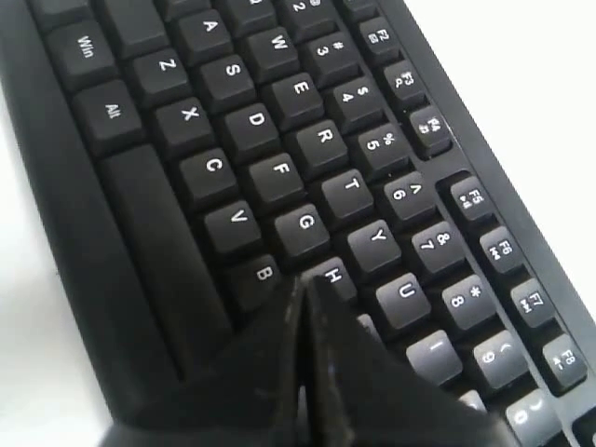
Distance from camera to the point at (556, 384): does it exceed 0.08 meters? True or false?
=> true
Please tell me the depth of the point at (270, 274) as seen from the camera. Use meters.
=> Somewhere near 0.138 meters.
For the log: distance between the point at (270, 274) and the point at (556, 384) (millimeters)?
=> Looks like 93 millimeters.
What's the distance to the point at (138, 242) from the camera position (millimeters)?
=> About 136 millimeters from the camera.
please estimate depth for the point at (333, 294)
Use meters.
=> I'd say 0.103 meters.
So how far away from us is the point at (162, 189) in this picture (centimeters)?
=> 14.0 centimeters or so.
